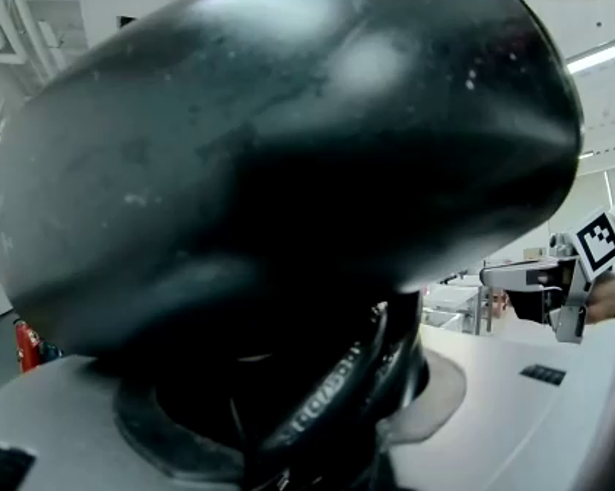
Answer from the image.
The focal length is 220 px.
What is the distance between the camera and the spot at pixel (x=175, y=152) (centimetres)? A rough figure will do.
6 cm, roughly.
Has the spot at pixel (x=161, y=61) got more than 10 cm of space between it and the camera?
Nope.
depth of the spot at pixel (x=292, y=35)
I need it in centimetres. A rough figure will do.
Estimated at 5 cm.
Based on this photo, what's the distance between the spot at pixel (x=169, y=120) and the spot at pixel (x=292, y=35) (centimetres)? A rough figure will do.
~5 cm
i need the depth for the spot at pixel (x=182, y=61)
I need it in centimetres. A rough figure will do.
It's 5 cm away.
